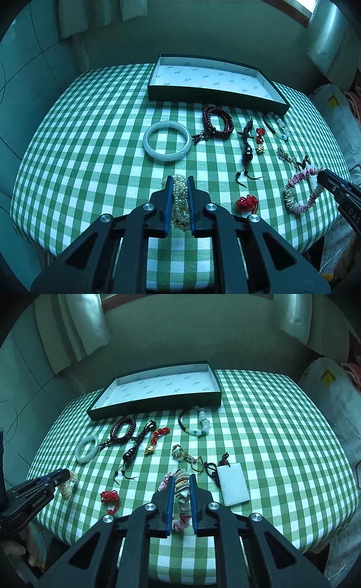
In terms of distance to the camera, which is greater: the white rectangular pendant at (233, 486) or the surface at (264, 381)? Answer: That would be the surface at (264, 381).
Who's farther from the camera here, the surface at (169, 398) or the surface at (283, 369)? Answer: The surface at (283, 369) is farther.
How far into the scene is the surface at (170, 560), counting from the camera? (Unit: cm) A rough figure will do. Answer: 12cm.
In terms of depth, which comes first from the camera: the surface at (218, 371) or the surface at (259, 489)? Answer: The nearer one is the surface at (259, 489).
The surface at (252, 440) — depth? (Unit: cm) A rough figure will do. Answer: Looks like 22cm.
